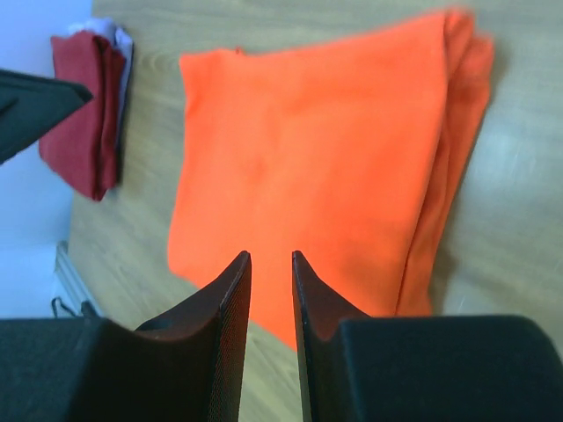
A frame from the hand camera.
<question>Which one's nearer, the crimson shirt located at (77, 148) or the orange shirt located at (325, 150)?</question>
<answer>The orange shirt</answer>
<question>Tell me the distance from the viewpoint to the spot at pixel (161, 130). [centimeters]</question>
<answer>Roughly 40.3 centimeters</answer>
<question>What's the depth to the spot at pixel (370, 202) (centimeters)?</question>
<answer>Roughly 18.2 centimeters</answer>
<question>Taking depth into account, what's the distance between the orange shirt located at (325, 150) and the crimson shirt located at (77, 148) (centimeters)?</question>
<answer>Roughly 41.9 centimeters</answer>
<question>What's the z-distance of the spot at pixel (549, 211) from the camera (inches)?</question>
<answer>Roughly 6.1 inches</answer>
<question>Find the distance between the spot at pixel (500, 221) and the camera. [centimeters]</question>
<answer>Roughly 16.8 centimeters</answer>
